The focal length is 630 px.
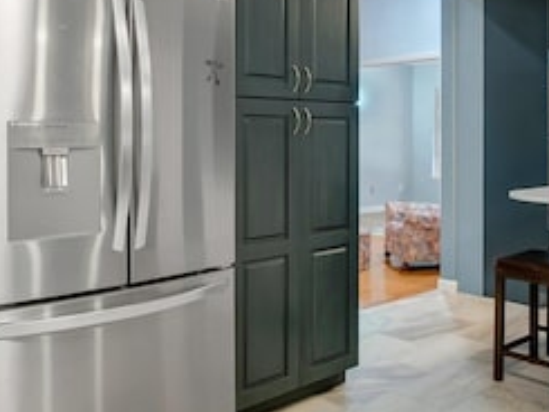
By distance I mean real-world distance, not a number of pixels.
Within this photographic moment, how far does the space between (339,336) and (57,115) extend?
1.70 m

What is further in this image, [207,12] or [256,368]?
[256,368]

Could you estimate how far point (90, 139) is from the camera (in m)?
2.05

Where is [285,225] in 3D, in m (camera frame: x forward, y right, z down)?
(2.78, 0.06, 0.07)

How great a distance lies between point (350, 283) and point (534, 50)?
2.45 metres

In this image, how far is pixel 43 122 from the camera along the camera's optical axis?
1.95 metres

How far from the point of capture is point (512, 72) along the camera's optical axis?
14.6 ft

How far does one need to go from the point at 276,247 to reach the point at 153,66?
97 cm

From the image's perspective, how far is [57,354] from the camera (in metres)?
2.03

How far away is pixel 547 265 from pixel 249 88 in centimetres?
162

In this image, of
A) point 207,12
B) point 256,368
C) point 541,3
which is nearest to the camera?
point 207,12

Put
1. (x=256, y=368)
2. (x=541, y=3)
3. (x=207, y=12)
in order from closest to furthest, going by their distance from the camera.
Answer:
(x=207, y=12), (x=256, y=368), (x=541, y=3)

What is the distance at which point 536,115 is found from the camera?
4.32 m

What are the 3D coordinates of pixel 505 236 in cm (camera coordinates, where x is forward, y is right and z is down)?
(459, 173, 21)

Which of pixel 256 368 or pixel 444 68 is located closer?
pixel 256 368

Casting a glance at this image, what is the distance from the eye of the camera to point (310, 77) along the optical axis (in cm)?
280

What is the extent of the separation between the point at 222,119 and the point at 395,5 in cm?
446

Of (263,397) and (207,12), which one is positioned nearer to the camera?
(207,12)

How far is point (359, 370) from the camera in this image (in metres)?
3.34

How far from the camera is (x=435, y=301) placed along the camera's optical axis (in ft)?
15.5

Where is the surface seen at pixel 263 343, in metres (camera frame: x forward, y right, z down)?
(2.74, -0.03, 0.57)

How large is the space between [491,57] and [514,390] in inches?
102

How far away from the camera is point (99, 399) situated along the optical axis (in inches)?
84.0
